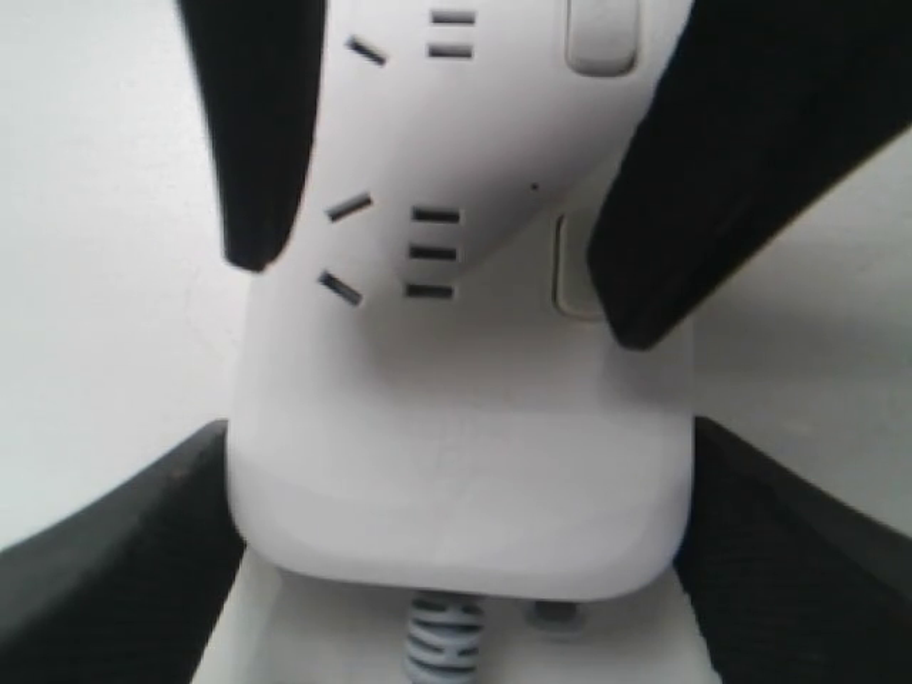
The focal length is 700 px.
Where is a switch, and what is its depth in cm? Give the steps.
Location: (603, 27)
Edge pixels: (567, 38), (637, 38)
Size in the image = 637 − 567 = 70 px
True size ≈ 1.2 cm
Depth = focal length × true size / size in the image = 700 × 1.2 / 70 = 12.0 cm
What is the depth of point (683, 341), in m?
0.107
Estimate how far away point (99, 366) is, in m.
0.141
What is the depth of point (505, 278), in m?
0.106
